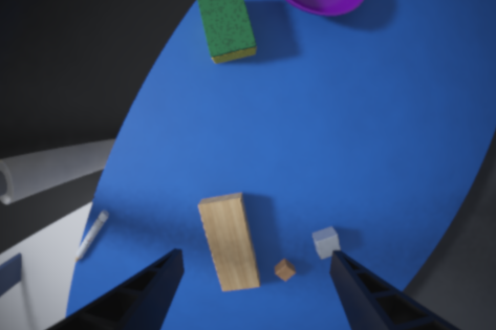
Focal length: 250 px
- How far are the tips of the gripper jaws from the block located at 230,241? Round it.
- 20cm.
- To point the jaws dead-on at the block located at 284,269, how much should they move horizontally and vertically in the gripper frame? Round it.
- 4cm right, 12cm down.
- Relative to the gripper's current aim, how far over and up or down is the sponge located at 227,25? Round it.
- 4cm left, 20cm up.
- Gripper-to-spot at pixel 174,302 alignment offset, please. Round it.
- 14cm left, 21cm down.
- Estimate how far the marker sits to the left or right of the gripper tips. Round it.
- 27cm left.
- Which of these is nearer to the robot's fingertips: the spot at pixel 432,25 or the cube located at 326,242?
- The cube located at 326,242.
